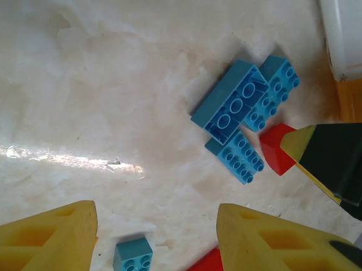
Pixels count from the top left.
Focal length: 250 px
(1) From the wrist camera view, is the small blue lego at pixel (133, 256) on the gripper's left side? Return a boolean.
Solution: True
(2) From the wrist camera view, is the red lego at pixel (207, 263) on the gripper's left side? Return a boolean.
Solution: False
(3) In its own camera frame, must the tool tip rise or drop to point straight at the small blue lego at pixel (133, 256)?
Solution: Down.
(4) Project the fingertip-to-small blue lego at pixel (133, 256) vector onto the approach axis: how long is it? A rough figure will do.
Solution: 8cm.
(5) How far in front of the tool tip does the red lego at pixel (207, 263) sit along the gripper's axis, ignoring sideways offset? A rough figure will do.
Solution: 13cm.
